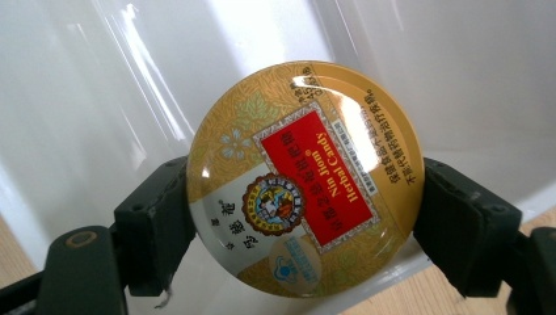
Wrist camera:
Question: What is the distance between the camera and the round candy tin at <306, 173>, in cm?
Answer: about 7.9 cm

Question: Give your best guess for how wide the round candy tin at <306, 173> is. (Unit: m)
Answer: about 0.068 m

